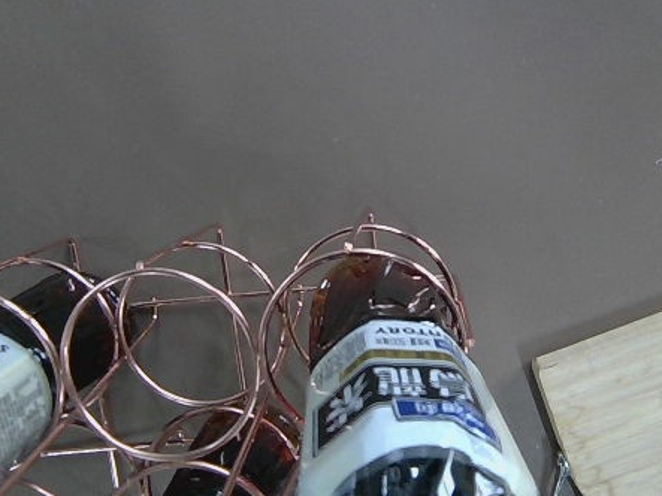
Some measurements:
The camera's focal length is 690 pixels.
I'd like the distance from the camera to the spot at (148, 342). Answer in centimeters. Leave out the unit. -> 42.8
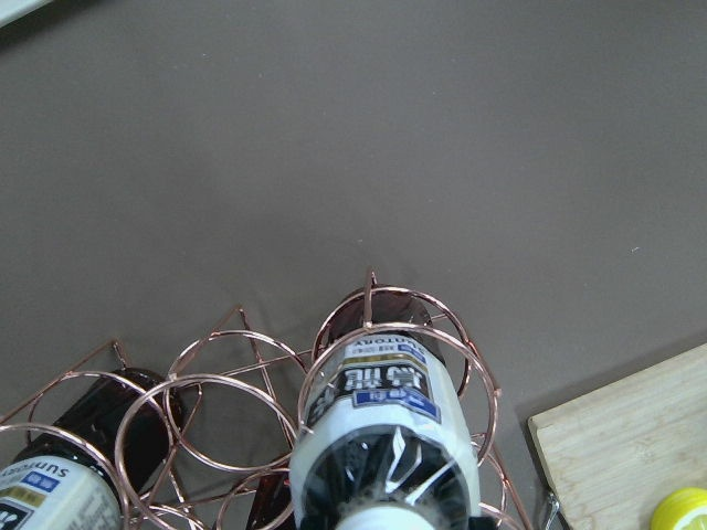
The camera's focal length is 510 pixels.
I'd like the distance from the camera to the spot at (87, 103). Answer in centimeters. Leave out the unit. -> 30.3
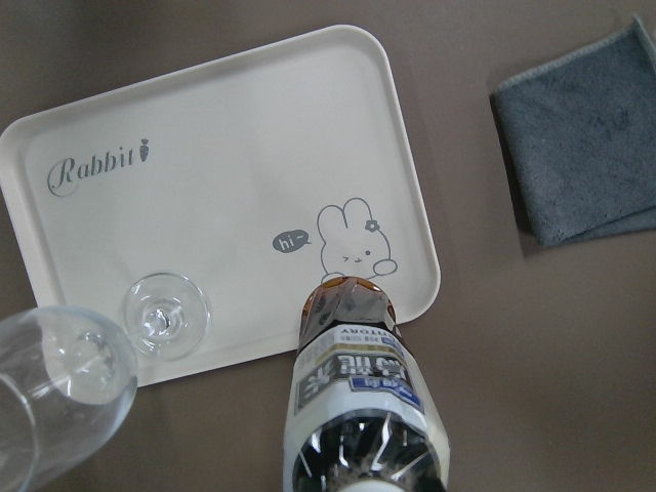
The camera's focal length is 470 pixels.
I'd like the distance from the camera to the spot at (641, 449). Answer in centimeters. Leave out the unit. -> 36.0
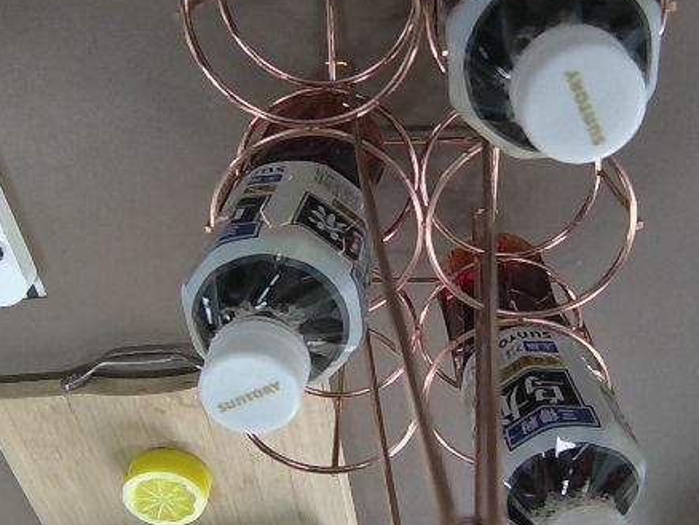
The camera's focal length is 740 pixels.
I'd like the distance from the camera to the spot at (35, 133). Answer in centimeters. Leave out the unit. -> 41.4
